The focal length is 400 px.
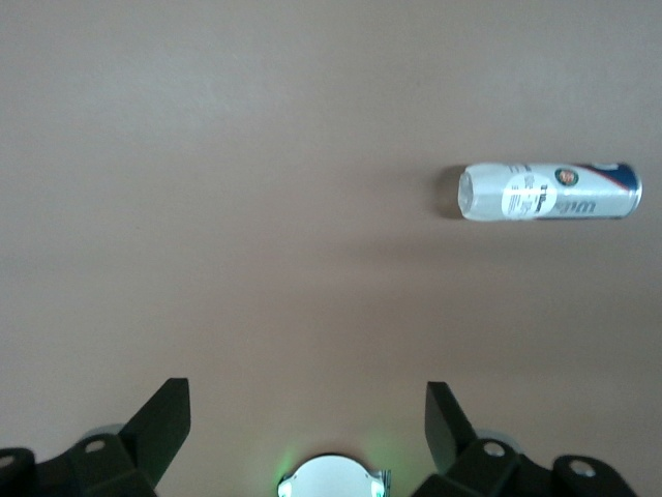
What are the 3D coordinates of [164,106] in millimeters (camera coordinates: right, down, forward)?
(-223, -193, 525)

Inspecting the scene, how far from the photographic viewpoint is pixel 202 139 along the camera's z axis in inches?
21.20

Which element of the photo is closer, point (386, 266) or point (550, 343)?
point (386, 266)

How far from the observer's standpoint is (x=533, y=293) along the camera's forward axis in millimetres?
619

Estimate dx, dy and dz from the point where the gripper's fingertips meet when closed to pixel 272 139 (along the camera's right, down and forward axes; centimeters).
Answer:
(-7.3, -21.6, 37.6)

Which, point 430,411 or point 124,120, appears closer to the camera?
point 430,411

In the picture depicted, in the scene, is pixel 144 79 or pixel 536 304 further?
pixel 536 304

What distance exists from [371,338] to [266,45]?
1.454 feet

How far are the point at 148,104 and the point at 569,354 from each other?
29.11 inches

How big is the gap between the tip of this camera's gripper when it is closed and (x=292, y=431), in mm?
579

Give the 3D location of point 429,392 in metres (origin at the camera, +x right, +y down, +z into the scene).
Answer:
(0.036, 0.052, 0.149)

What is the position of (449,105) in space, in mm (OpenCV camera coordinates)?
(154, -197, 533)

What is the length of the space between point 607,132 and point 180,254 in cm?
62.8

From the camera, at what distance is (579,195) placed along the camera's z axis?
0.50 m

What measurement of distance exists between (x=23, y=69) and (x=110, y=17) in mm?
133

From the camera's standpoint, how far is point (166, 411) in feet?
0.42

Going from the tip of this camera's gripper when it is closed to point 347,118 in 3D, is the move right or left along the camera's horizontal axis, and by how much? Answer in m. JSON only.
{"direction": "right", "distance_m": 0.028}

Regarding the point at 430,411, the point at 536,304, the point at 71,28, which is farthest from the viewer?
the point at 536,304

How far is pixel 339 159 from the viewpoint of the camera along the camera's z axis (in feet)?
1.81

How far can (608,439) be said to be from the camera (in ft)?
2.33

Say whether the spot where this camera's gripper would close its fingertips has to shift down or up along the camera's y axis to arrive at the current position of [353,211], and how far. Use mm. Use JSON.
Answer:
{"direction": "up", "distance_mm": 121}

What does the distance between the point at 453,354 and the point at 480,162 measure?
0.30 meters

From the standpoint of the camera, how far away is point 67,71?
1.672ft

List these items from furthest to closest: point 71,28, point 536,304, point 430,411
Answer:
point 536,304
point 71,28
point 430,411

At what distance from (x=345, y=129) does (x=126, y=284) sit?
1.295 ft

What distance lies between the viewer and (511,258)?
1.972ft

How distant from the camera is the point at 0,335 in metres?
0.62
